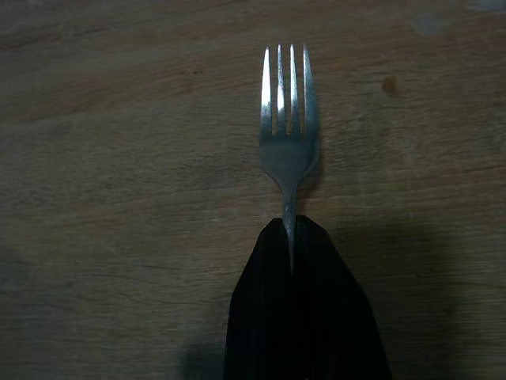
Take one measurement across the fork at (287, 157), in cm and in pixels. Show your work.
Real size ≈ 2.0 cm
Edges: (260, 157), (317, 157)
Apparent size = 317 − 260 = 57 px
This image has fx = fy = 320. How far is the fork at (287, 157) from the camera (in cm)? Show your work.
Depth = focal length × real size ÷ apparent size = 320 × 2.0 ÷ 57 = 11.2 cm
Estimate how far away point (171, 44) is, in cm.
18.6
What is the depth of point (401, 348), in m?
0.09
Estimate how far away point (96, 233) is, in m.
0.13
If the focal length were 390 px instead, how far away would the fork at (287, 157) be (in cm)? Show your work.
Depth = focal length × real size ÷ apparent size = 390 × 2.0 ÷ 57 = 13.7 cm
